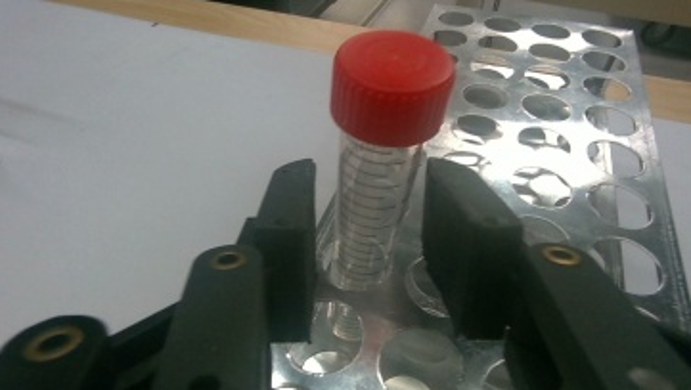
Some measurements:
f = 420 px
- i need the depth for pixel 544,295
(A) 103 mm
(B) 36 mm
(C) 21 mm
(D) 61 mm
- D
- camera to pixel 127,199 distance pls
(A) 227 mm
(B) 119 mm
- A
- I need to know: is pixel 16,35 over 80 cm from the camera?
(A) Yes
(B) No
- B
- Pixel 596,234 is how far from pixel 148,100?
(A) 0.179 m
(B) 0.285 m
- B
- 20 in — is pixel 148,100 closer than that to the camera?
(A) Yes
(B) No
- A
